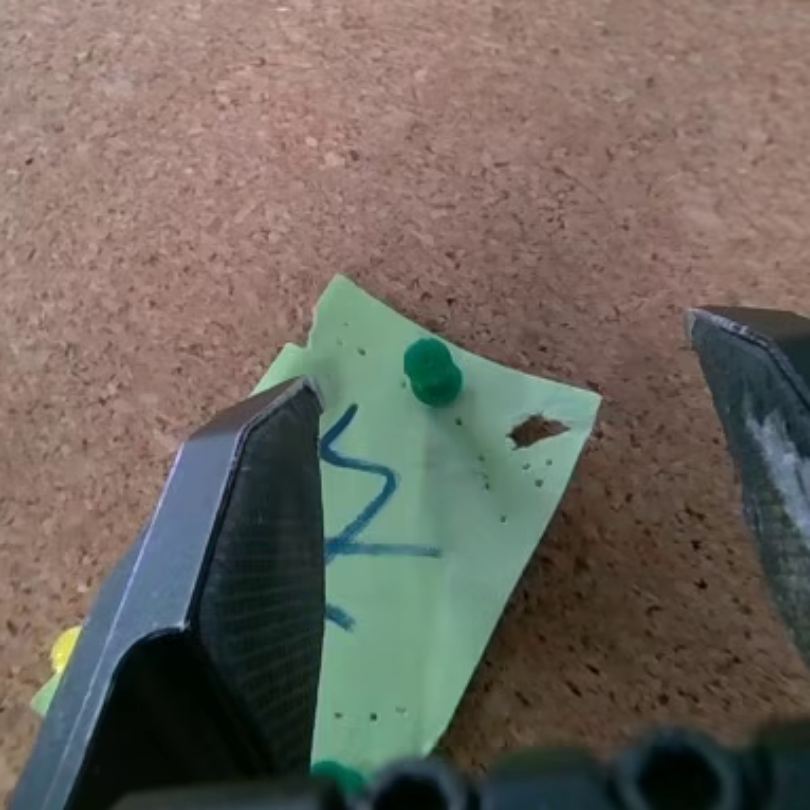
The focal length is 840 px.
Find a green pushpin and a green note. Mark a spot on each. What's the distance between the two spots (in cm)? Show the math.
Green pushpin: pixel (430, 366), depth ≈ 12.7 cm
Green note: pixel (462, 500), depth ≈ 12.2 cm
Difference in the image plane ≈ 2.0 cm
Depth difference = 12.7 − 12.2 = 0.5 cm
Straight-line distance = √(difference in the image plane² + depth difference²) = √(2.0² + 0.5²) = 2.1 cm
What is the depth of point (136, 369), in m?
0.142
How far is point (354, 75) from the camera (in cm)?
17.3
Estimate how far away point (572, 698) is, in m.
0.108
